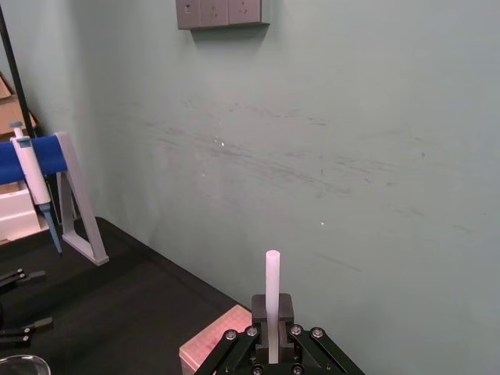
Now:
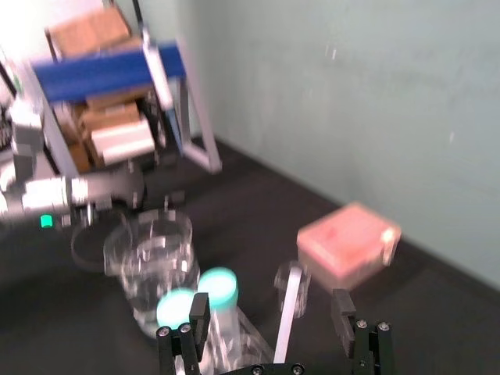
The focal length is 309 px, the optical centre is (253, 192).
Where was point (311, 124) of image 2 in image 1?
[206, 205]
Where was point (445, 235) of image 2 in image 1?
[327, 310]
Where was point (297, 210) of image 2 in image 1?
[184, 310]
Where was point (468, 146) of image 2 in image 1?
[335, 234]
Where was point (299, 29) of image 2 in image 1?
[192, 119]
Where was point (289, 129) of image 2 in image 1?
[186, 207]
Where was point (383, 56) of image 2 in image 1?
[264, 153]
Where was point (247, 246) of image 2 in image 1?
[127, 363]
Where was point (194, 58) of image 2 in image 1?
[89, 129]
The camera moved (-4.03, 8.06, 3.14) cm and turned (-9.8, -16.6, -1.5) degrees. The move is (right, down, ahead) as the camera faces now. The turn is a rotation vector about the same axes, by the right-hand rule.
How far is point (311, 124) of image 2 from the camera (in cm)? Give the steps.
In image 1: (206, 205)
Lens distortion: small
Without the rotation = (206, 205) rotated by (9.8, 16.6, 1.5) degrees = (297, 152)
Disparity in y = 152 − 124 = 28 px
Pixels from centre = 152 − 192 = -40 px
Depth = (focal length × move down − pixels from centre × move ahead) ÷ disparity = (309 × 8.06 − (-40) × 3.14) ÷ 28 = (2490.54 − (-125.6)) ÷ 28 = 2616.14 ÷ 28 = 93.4 cm
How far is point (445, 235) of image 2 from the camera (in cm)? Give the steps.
In image 1: (327, 310)
Lens distortion: small
Without the rotation = (327, 310) rotated by (9.8, 16.6, 1.5) degrees = (422, 266)
Disparity in y = 266 − 235 = 31 px
Pixels from centre = 266 − 192 = 74 px
Depth = (focal length × move down − pixels from centre × move ahead) ÷ disparity = (309 × 8.06 − 74 × 3.14) ÷ 31 = (2490.54 − 232.36) ÷ 31 = 2258.18 ÷ 31 = 72.8 cm
